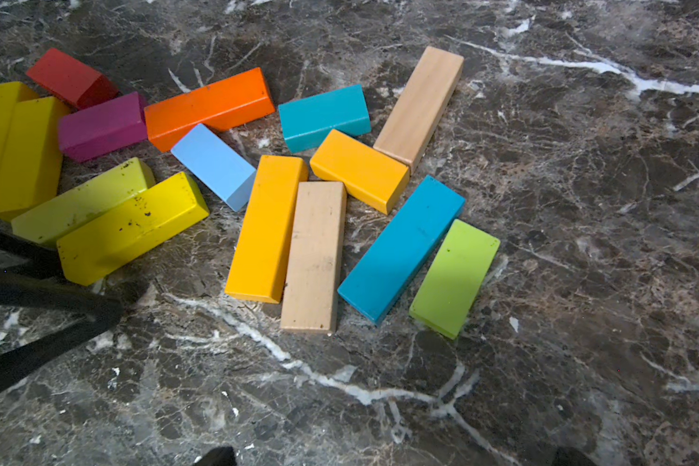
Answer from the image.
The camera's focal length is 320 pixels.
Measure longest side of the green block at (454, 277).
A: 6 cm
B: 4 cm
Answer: A: 6 cm
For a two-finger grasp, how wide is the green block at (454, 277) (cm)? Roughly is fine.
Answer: 3 cm
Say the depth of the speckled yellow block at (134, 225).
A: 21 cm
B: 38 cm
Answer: A: 21 cm
